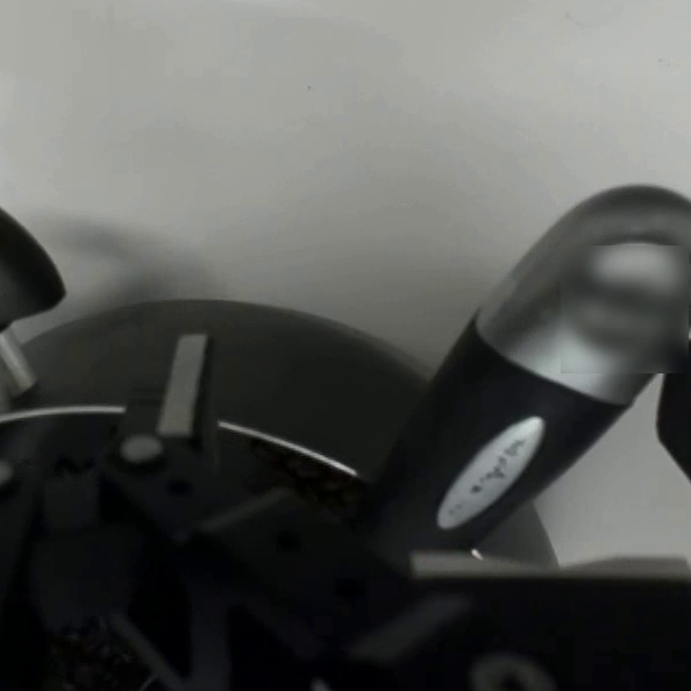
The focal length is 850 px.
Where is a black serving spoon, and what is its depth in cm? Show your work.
Pixel: (546, 387)
Edges: (478, 310), (596, 440)
Size in pixels = sqrt((596 - 478)**2 + (440 - 310)**2) = 176 px
Real size ~ 3.1 cm
Distance = focal length * real size / size in pixels = 850 * 3.1 / 176 = 15.0 cm
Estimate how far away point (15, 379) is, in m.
0.231
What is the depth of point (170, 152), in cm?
30.5
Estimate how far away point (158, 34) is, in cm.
29.1
